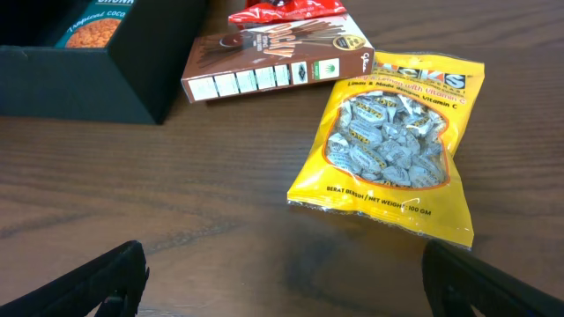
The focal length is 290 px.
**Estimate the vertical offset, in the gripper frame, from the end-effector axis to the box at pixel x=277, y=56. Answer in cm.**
It's 5.0 cm up.

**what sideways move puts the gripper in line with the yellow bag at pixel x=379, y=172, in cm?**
Just about 6.2 cm right.

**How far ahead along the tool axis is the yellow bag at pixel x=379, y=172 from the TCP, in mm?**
Roughly 88 mm.

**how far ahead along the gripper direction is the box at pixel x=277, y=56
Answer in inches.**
Still 6.2 in.

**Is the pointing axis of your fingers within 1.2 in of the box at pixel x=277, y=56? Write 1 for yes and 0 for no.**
0

